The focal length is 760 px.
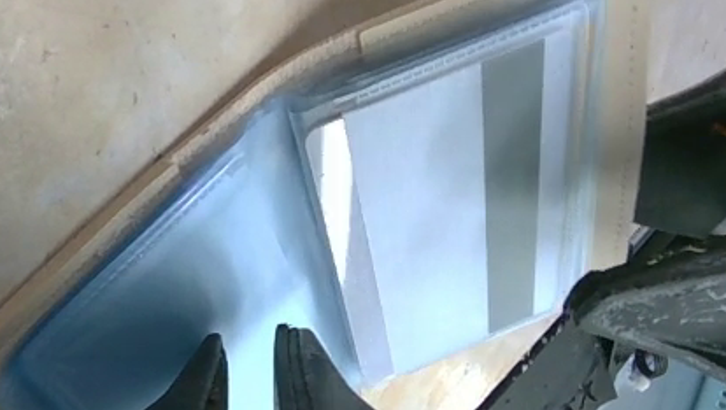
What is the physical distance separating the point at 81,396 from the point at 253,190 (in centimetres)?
5.0

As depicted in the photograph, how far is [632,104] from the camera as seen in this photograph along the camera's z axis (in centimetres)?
17.4

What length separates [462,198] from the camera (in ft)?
0.559

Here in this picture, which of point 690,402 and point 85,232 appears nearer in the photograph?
point 85,232

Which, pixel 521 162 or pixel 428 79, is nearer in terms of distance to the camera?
pixel 428 79

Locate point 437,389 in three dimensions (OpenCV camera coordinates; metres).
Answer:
(0.025, 0.064, 0.266)

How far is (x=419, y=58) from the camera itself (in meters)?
0.147

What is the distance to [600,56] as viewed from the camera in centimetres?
16.3

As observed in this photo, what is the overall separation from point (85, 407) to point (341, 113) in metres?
0.072

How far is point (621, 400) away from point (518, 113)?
0.393 meters

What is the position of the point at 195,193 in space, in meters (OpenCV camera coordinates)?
(-0.031, -0.002, 0.135)

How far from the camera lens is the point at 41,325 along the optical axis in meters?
0.117

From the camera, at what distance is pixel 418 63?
146mm

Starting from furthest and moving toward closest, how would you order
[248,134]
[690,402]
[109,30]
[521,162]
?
[690,402]
[521,162]
[248,134]
[109,30]

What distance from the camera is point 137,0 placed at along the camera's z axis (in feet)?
0.369

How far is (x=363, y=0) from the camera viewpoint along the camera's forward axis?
157 mm
